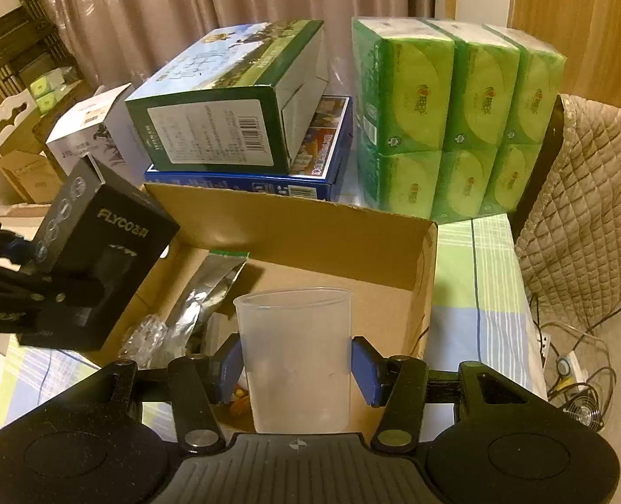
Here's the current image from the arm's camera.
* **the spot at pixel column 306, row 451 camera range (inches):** 2
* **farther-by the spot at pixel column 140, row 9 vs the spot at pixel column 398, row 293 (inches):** 26
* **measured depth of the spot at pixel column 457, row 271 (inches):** 16
